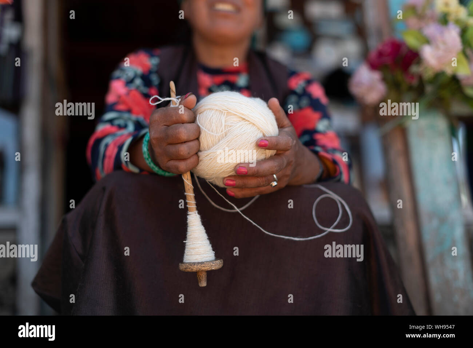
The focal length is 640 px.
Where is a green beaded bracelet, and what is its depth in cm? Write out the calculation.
Position in the image: (150, 161)
Endpoints: (143, 139), (163, 176)
Size in pixels = √((163 − 143)² + (176 − 139)²) = 42 px
Actual size ≈ 5.6 cm
Distance = focal length × actual size / size in pixels = 640 × 5.6 / 42 = 85.3 cm
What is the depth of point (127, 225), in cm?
85.2
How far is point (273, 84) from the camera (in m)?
1.135
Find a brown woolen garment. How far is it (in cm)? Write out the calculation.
Position in the image: (239, 276)
Endpoints: (49, 250), (392, 261)
Size in pixels = √((392 − 49)² + (261 − 250)²) = 343 px
Actual size ≈ 46.1 cm
Distance = focal length × actual size / size in pixels = 640 × 46.1 / 343 = 86.0 cm
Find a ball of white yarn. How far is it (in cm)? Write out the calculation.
Position in the image: (231, 133)
Endpoints: (205, 178), (251, 98)
Size in pixels = √((251 − 205)² + (178 − 98)²) = 92 px
Actual size ≈ 11.7 cm
Distance = focal length × actual size / size in pixels = 640 × 11.7 / 92 = 81.4 cm
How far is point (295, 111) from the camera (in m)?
1.119
